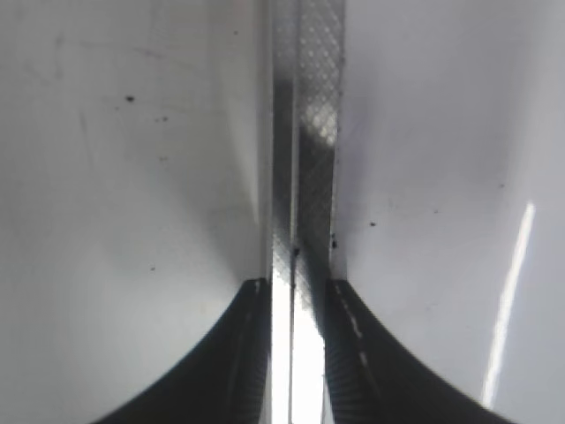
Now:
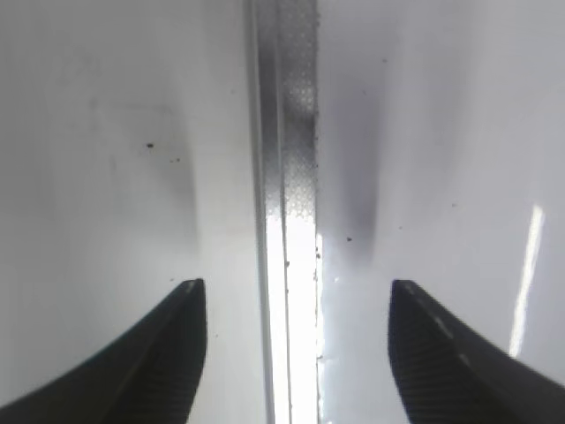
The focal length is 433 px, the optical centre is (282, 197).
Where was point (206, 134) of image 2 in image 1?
[200, 94]
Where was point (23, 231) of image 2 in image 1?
out of view
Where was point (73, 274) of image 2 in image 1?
[37, 262]
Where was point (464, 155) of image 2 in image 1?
[508, 129]
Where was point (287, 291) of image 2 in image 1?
[292, 286]
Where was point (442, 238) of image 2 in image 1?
[476, 228]
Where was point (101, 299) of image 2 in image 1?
[70, 293]
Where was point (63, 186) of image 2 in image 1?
[23, 154]
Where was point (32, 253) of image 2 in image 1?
out of view
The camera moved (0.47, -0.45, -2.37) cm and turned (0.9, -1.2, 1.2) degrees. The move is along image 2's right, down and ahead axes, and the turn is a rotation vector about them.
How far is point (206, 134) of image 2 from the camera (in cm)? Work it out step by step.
Same point in image 1: (200, 94)
Lens distortion: small
Without the rotation = (200, 94) rotated by (-0.9, 1.2, -1.2) degrees = (208, 103)
Disparity in y = 103 - 134 = -31 px
Pixels from centre = 103 - 197 = -94 px
Depth = (focal length * move down - pixels from centre * move ahead) / disparity = (433 * (-0.45) - (-94) * (-2.37)) / (-31) = (-194.85 - 222.78) / (-31) = -417.63 / (-31) = 13.5 cm
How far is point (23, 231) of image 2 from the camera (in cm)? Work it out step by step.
Same point in image 1: out of view, so can't triangulate
Depth by eye: about 14.0 cm
